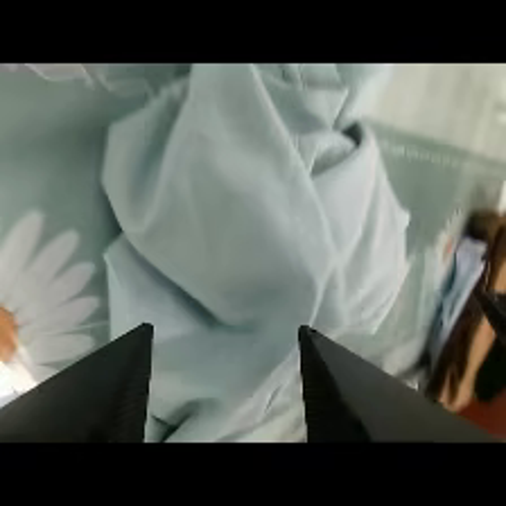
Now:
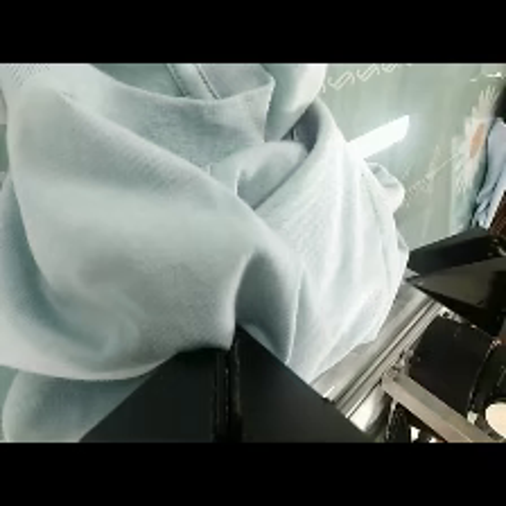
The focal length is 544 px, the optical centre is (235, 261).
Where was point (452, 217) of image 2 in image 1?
[421, 314]
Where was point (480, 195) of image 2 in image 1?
[445, 299]
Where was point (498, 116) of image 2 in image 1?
[465, 235]
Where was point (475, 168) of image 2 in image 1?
[443, 275]
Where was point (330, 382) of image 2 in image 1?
hidden
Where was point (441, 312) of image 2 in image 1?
hidden
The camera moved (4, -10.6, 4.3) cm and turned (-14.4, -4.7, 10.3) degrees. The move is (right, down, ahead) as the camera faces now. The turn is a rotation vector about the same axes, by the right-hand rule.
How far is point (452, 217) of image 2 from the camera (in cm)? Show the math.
Same point in image 1: (421, 314)
Lens distortion: small
Without the rotation = (421, 314) rotated by (14.4, 4.7, -10.3) degrees = (470, 136)
Disparity in y = 136 − 217 = -81 px
Pixels from centre = 136 − 261 = -125 px
Depth = (focal length × move down − pixels from centre × move ahead) ÷ disparity = (544 × (-10.6) − (-125) × 4.3) ÷ (-81) = (-5766.4 − (-537.5)) ÷ (-81) = -5228.9 ÷ (-81) = 64.6 cm
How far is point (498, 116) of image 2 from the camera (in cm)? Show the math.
Same point in image 1: (465, 235)
Lens distortion: small
Without the rotation = (465, 235) rotated by (14.4, 4.7, -10.3) degrees = (512, 40)
Disparity in y = 40 − 116 = -76 px
Pixels from centre = 40 − 261 = -221 px
Depth = (focal length × move down − pixels from centre × move ahead) ÷ disparity = (544 × (-10.6) − (-221) × 4.3) ÷ (-76) = (-5766.4 − (-950.3)) ÷ (-76) = -4816.1 ÷ (-76) = 63.4 cm
